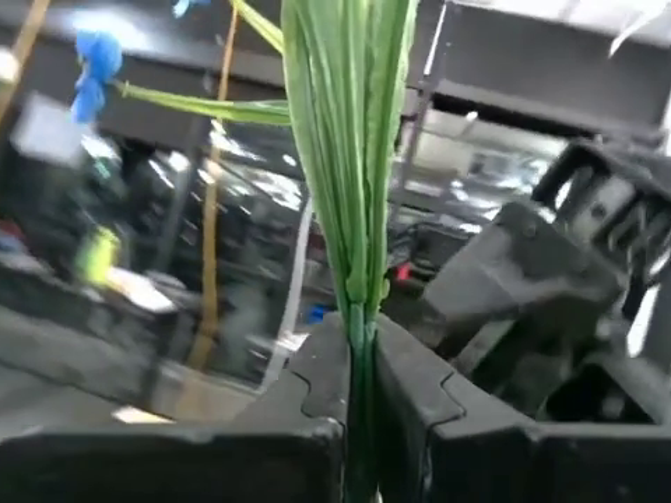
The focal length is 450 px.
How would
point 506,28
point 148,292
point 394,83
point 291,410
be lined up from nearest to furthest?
point 291,410 < point 394,83 < point 148,292 < point 506,28

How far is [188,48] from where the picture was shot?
2.973 meters

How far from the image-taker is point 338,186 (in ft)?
0.294

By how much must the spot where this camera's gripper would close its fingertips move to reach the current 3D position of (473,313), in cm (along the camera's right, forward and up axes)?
(4.5, 5.8, -0.3)

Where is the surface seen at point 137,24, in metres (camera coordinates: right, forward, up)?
(-1.328, 2.969, 1.524)

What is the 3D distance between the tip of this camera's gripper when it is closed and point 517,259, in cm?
10.9

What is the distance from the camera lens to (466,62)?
114.82 inches

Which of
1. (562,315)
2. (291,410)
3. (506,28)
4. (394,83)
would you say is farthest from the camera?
(506,28)

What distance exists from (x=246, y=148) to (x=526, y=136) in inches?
79.01

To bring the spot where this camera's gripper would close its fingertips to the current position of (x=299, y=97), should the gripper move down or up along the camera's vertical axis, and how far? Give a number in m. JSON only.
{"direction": "up", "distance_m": 0.051}

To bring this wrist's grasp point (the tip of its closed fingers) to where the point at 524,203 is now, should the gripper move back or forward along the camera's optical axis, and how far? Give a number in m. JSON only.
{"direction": "forward", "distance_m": 0.090}

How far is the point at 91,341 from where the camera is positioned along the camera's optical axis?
10.126ft

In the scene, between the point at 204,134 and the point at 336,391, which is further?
the point at 204,134

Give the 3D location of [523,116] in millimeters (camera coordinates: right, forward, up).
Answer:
(1197, 2936, 861)

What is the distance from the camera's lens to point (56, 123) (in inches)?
110.51

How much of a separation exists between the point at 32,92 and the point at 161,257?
4.627 feet

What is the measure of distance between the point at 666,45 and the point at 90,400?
3.984 metres

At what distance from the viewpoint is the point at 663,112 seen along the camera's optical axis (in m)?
2.866

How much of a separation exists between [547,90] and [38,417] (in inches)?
133.38

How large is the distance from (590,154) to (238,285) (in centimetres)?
334.2

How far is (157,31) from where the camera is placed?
297.0 centimetres

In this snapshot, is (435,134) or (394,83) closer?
(394,83)

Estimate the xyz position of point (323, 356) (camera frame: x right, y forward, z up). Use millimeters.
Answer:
(-2, 79, -19)

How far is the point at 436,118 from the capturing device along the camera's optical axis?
3.249m

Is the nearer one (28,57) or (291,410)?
(291,410)

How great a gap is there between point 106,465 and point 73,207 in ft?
12.105

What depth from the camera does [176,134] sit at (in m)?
3.073
